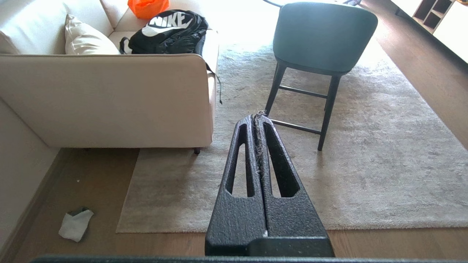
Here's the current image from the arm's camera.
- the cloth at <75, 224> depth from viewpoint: 42.1 in
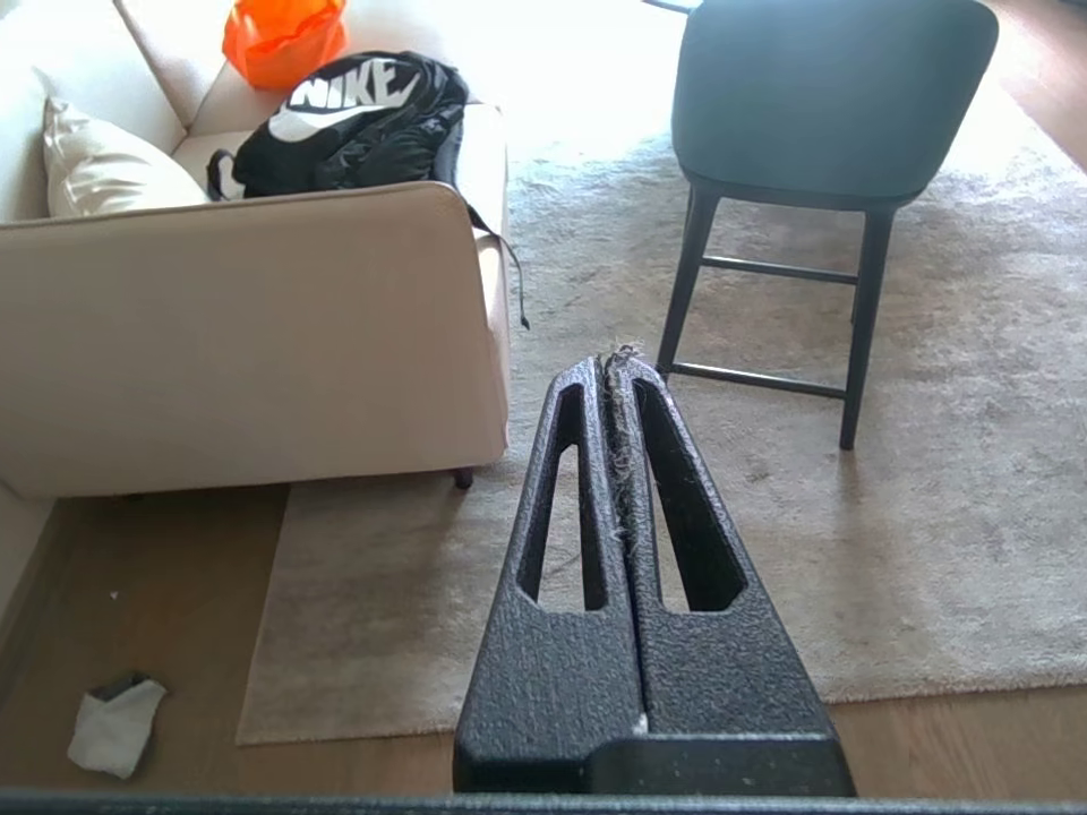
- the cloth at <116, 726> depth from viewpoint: 43.1 in
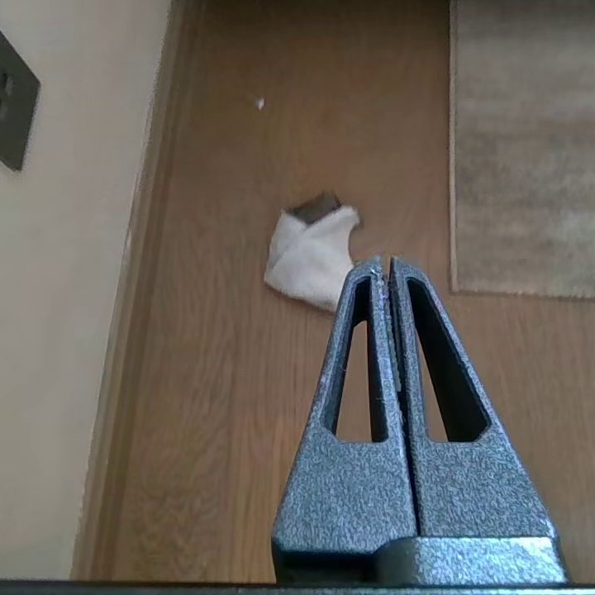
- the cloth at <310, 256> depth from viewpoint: 27.2 in
